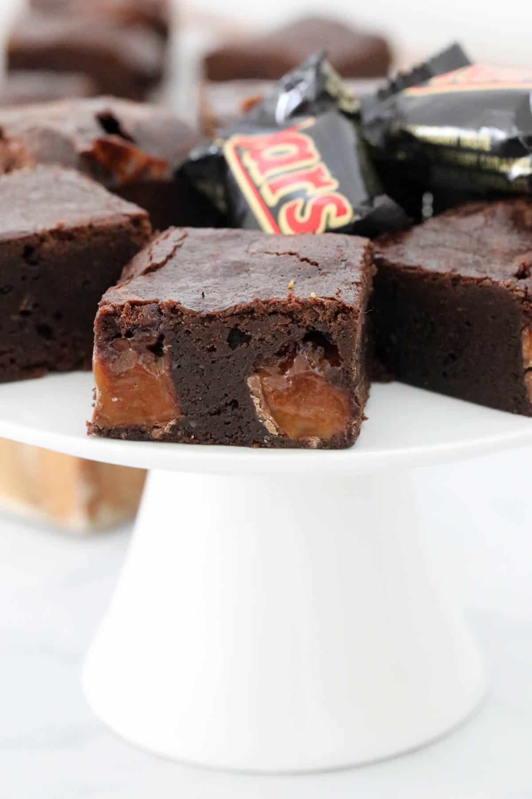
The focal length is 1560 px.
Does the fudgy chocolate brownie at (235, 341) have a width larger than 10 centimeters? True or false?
False.
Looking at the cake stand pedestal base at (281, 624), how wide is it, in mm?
69
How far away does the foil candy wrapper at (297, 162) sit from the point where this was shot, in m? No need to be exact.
0.30
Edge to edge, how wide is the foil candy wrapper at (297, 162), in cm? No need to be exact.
4
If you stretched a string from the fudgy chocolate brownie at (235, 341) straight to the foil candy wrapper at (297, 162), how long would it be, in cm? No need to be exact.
6
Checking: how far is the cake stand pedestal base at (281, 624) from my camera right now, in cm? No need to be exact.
29
